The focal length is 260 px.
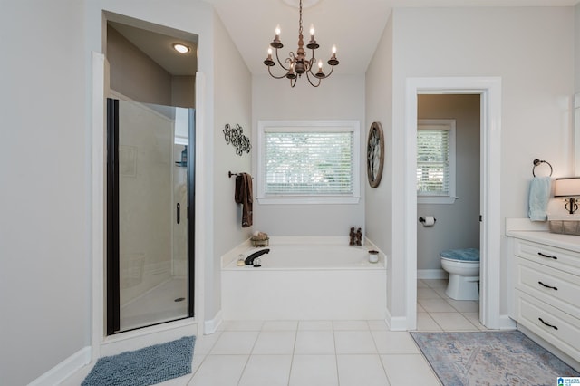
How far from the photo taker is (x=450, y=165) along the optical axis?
337 cm

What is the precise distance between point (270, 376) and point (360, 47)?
10.0 feet

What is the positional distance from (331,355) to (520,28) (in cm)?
305

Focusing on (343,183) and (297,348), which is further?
(343,183)

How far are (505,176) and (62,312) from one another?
341cm

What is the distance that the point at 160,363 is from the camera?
1.74 m

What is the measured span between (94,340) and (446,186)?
3947mm

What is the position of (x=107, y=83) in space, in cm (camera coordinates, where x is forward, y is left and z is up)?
(192, 136, 81)

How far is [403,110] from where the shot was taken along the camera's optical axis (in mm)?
2174

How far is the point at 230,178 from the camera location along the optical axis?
262 cm

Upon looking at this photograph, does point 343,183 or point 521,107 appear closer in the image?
point 521,107

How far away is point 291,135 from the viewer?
11.3ft

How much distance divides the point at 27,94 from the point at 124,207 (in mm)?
873

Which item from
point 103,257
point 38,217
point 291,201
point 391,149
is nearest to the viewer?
point 38,217

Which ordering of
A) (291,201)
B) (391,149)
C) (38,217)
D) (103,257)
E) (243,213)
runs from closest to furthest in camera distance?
1. (38,217)
2. (103,257)
3. (391,149)
4. (243,213)
5. (291,201)

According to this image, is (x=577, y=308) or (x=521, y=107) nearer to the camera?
(x=577, y=308)

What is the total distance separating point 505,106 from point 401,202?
3.88ft

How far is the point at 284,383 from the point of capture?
158 centimetres

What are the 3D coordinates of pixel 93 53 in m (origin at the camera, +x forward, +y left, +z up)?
(1.82, 1.38, 0.98)

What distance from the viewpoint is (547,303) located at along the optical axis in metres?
1.83

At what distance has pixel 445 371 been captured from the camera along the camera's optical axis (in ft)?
5.44

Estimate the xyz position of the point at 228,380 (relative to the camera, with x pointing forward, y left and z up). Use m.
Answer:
(1.61, 0.38, -1.17)

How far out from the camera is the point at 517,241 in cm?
209
